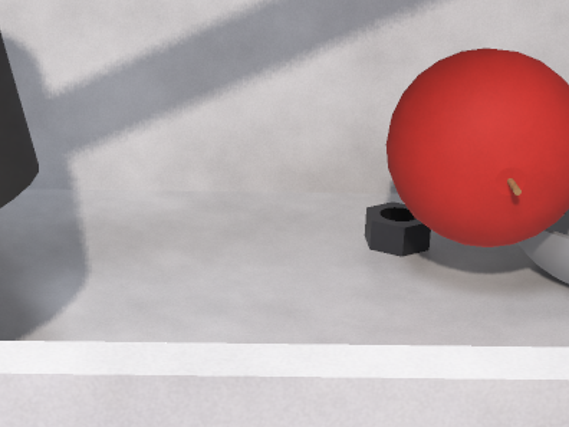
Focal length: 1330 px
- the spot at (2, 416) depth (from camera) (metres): 0.23
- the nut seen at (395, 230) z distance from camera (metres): 0.57
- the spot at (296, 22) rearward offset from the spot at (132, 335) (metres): 0.11
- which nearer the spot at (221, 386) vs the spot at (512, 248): spot at (221, 386)
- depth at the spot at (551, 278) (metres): 0.56
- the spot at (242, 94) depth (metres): 0.62
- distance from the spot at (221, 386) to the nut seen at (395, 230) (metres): 0.35
